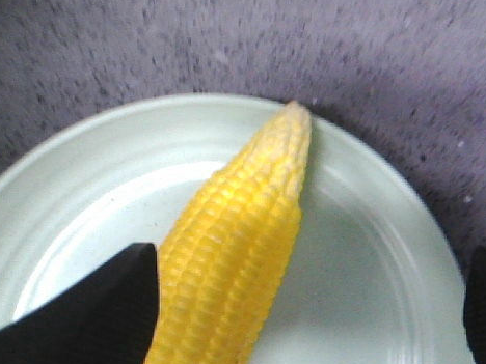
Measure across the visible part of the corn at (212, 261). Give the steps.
Actual size ~ 4.3 cm
Edges: (162, 243), (279, 286)
Size in the image = sqrt((279 - 162)**2 + (286 - 243)**2) = 125 px
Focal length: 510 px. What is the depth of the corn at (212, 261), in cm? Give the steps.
Distance = focal length * actual size / size in the image = 510 * 4.3 / 125 = 17.5 cm
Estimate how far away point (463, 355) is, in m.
0.190
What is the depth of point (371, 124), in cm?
22.3
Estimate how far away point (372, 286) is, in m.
0.202
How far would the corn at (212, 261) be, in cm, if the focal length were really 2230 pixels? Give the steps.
Distance = focal length * actual size / size in the image = 2230 * 4.3 / 125 = 76.7 cm
